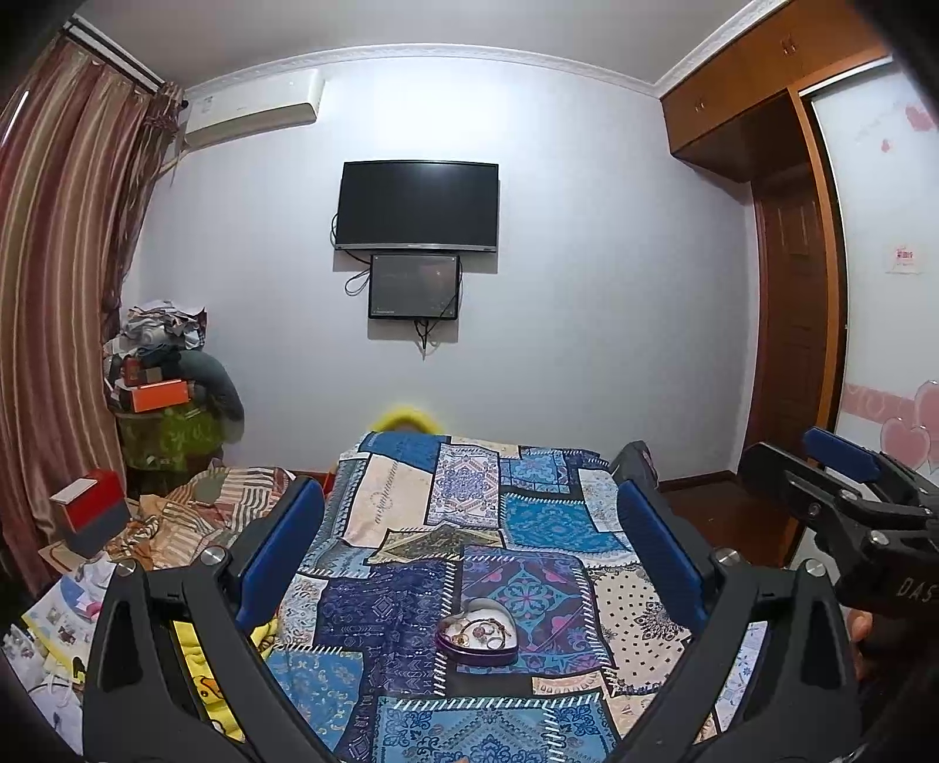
From the image, the width of the smaller dark screen at pixel [414, 286] is estimated at 40 cm.
Of the black flat television at pixel [418, 206] and the blue patchwork bedspread at pixel [529, 517], the one sitting further away is the black flat television.
Straight-line distance, the blue patchwork bedspread at pixel [529, 517] to the smaller dark screen at pixel [414, 286]: 109 cm.
